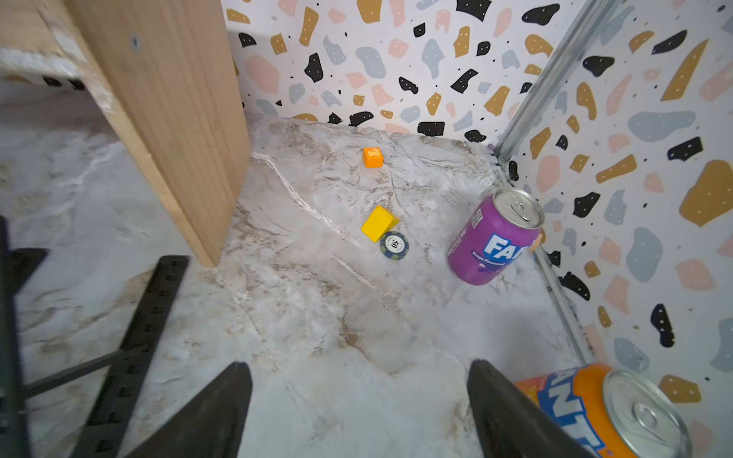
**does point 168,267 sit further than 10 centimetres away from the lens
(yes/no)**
Yes.

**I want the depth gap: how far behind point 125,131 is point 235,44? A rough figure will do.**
Approx. 26 centimetres.

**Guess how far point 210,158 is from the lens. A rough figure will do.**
Approx. 27 centimetres.

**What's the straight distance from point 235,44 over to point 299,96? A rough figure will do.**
Approx. 12 centimetres.

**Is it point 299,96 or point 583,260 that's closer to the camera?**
Point 583,260.

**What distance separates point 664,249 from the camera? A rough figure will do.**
Approx. 30 centimetres.

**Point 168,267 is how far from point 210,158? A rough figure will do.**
Approx. 12 centimetres.

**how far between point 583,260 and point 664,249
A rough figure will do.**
Approx. 9 centimetres.

